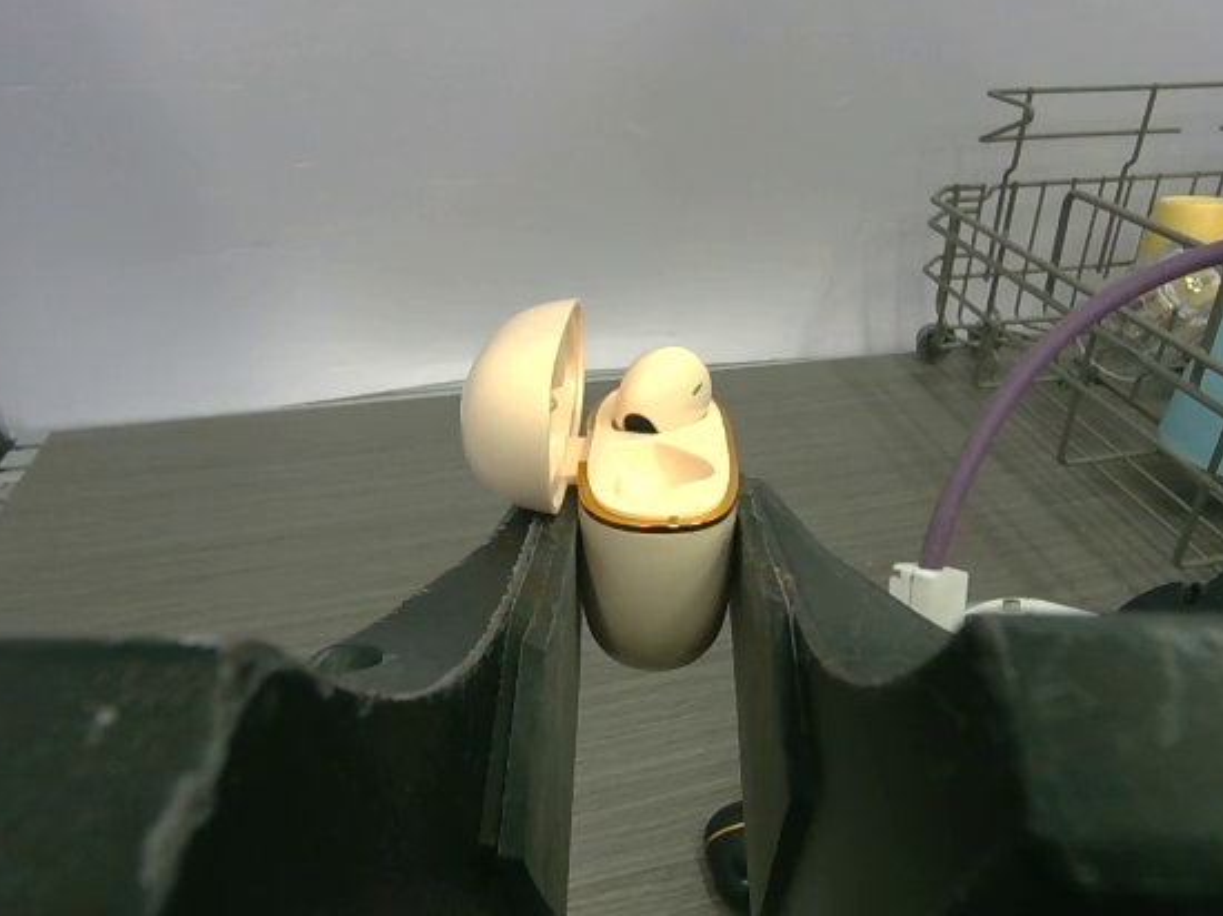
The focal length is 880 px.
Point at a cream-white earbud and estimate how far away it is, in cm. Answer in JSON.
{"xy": [663, 394], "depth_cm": 13.8}
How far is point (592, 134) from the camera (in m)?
0.67
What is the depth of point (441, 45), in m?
0.62
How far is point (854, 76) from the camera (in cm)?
70.4
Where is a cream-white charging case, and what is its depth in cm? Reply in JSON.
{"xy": [659, 494], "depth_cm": 11.8}
